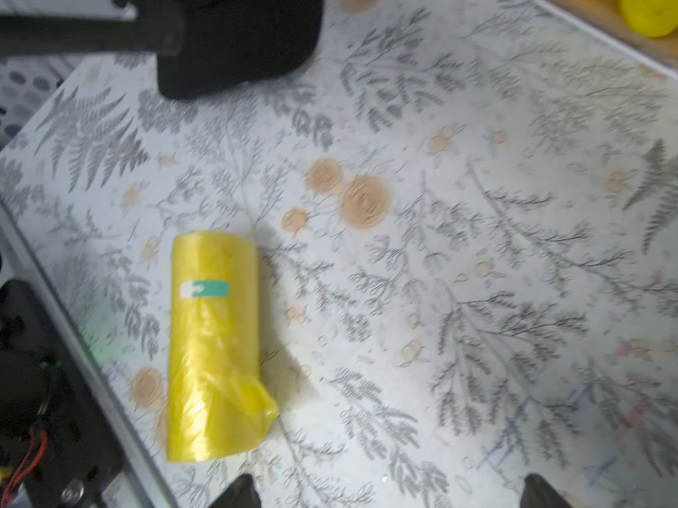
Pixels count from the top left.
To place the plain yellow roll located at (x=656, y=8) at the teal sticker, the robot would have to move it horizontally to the left in the image.
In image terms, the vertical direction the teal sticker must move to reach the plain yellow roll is up.
